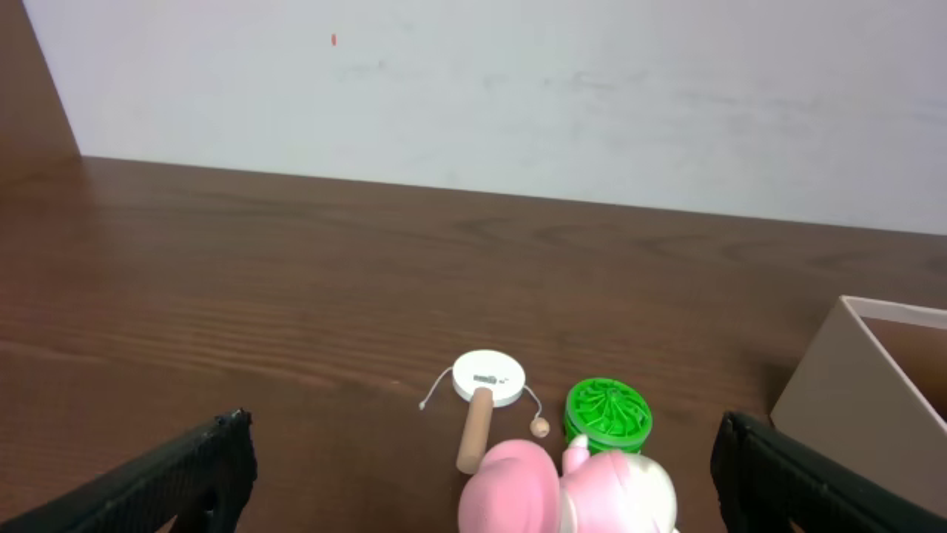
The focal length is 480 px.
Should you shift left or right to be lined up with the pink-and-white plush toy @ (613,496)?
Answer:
right
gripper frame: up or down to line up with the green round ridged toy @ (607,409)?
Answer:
down
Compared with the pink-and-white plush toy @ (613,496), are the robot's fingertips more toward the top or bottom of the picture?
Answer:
Top.
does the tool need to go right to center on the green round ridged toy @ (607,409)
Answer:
Yes.
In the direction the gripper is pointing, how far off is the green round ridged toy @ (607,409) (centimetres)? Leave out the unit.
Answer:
15.3
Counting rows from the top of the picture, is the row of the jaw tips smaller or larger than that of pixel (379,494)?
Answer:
Smaller.
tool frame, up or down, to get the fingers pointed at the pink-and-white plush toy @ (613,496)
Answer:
down
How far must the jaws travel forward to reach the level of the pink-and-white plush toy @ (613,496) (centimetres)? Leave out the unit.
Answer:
8.3
